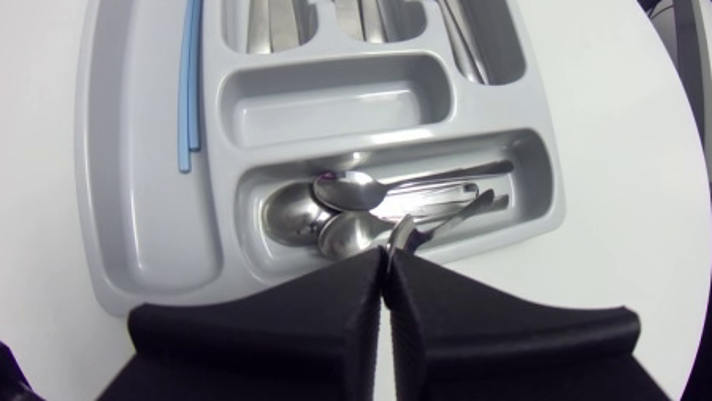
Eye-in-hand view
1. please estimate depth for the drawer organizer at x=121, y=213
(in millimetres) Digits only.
186
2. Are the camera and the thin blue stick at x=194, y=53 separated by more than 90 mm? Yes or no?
yes
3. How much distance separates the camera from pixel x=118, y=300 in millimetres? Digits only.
158
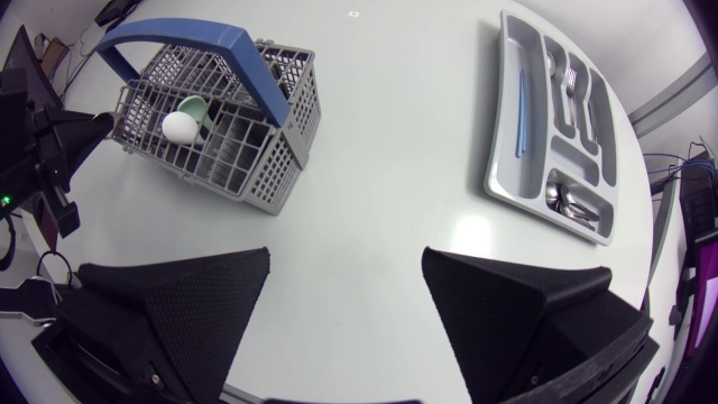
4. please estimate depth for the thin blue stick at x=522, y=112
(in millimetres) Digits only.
318
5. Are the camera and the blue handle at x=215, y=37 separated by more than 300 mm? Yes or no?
no
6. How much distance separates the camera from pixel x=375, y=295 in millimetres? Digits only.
270
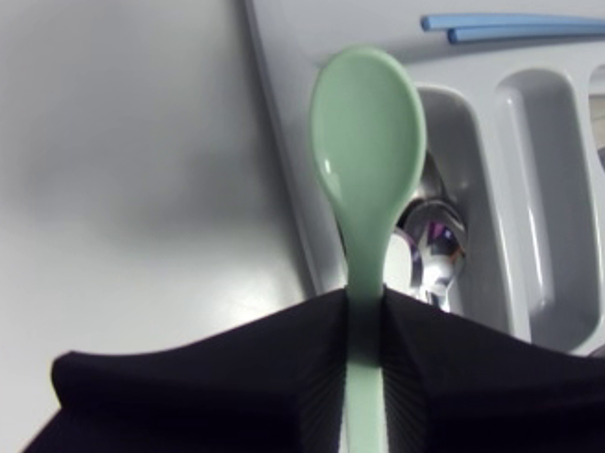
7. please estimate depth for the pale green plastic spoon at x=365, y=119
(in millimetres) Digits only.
90
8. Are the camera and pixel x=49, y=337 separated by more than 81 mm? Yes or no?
yes
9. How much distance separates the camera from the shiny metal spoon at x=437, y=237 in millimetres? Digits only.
160
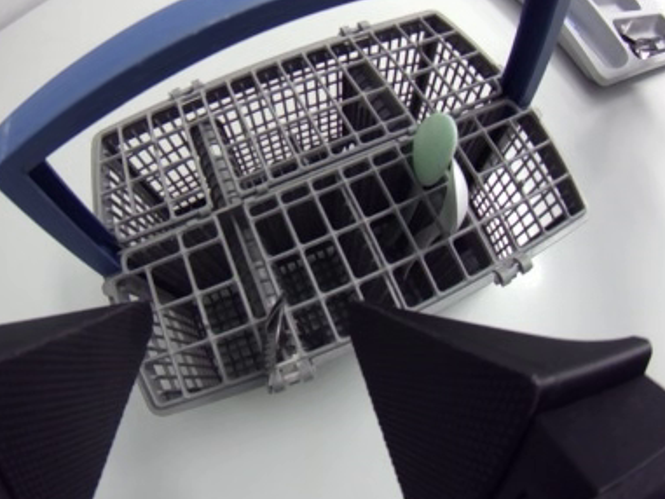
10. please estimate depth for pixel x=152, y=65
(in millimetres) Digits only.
73
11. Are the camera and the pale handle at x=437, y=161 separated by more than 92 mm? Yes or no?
yes
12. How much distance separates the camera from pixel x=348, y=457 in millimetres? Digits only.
240
